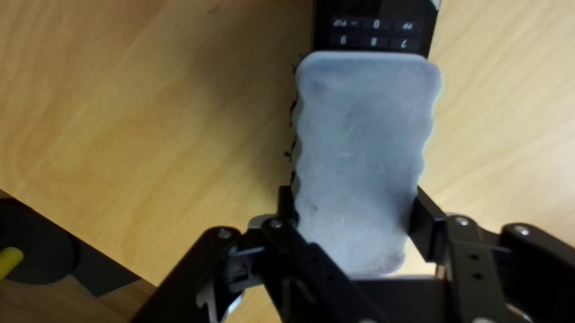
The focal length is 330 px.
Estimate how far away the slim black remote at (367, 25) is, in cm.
13.9
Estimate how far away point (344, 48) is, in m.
0.138
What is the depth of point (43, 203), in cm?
21.3
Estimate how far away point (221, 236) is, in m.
0.114
